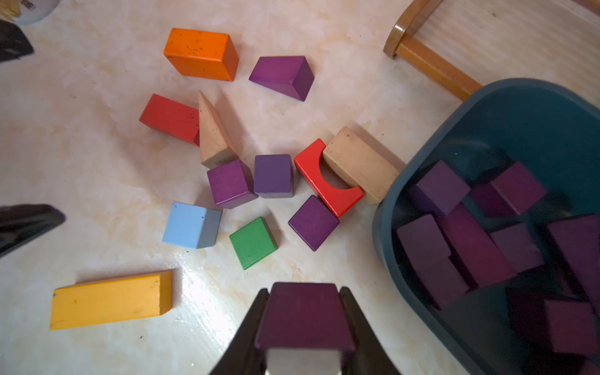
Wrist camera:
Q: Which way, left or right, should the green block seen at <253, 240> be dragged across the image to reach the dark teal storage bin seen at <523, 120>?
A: right
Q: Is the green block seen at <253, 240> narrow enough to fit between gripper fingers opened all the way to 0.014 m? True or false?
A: false
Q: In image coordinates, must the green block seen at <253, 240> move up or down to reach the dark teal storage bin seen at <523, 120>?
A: up
